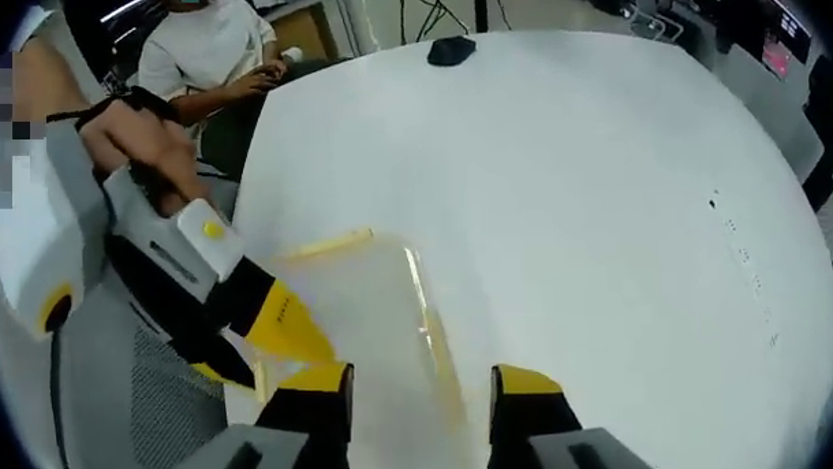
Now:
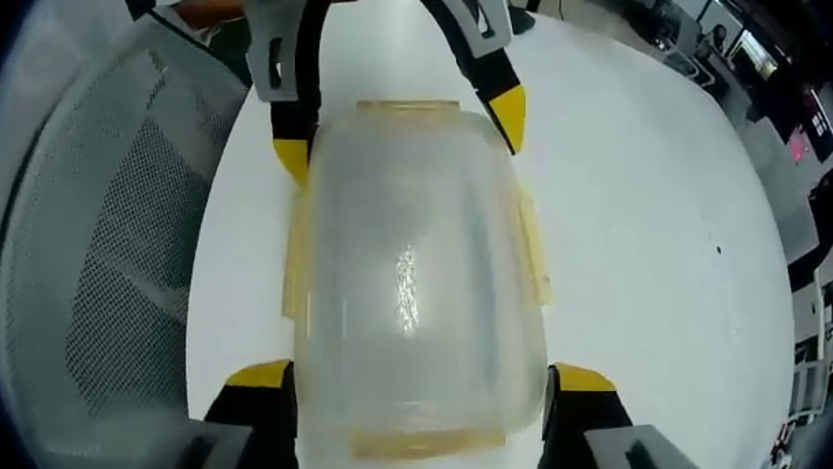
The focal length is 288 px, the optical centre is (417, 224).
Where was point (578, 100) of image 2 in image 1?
[532, 108]
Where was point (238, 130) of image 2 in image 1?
[242, 220]
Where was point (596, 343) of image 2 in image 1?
[584, 338]
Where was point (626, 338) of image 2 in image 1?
[619, 325]
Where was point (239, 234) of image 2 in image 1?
hidden
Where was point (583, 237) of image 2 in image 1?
[552, 240]
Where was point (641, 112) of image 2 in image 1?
[603, 95]
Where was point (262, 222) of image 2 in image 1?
hidden
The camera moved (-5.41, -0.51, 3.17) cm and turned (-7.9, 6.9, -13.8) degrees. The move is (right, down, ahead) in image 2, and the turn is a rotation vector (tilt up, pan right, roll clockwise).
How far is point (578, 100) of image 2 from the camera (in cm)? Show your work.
Match in image 1: (532, 108)
Lens distortion: too large to triangulate
Depth ≈ 29.7 cm
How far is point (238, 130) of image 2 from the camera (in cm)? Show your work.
Match in image 1: (242, 220)
Lens distortion: too large to triangulate
Depth ≈ 24.0 cm
